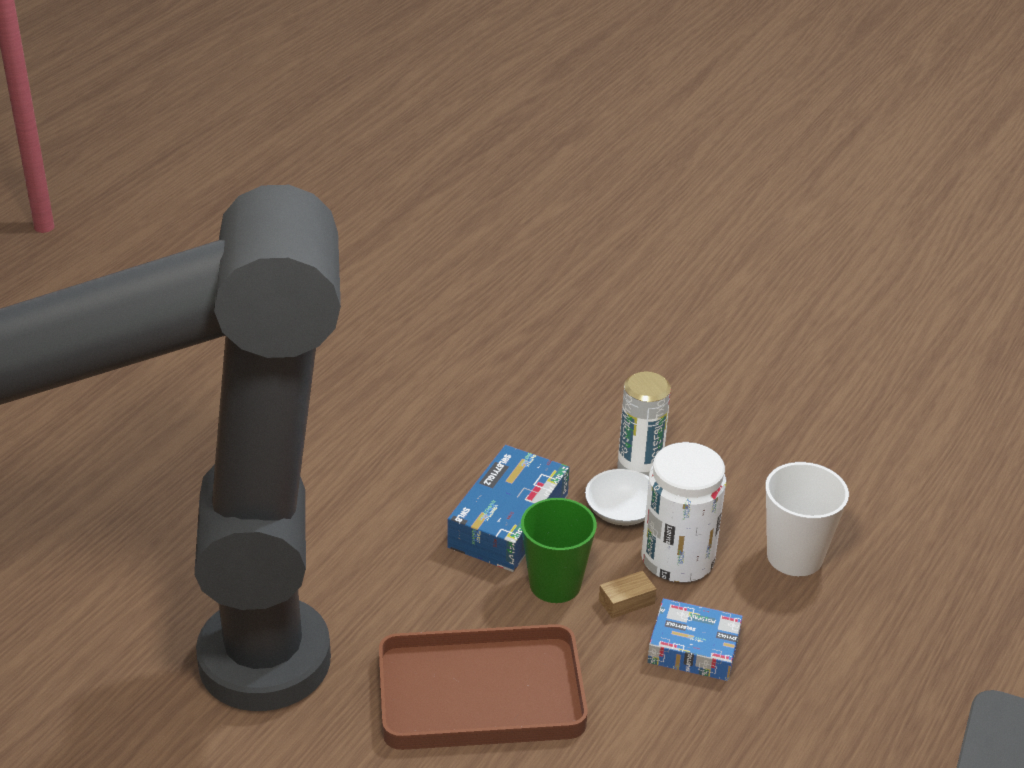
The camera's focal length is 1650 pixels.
Q1. Which has the larger distance to the camera, the surface at x=303, y=418 or the cup seen at x=798, y=533?
A1. The cup seen at x=798, y=533

Q2. How far away from the viewer does the jar seen at x=683, y=512 sit?
A2. Approximately 1.74 m

Q3. Which lies at a shorter distance from the camera: the surface at x=673, y=434 or the tray seen at x=481, y=687?
A3. The tray seen at x=481, y=687

Q4. How far into the scene is the surface at x=790, y=570, counting from the camera?
A4. Approximately 1.82 m

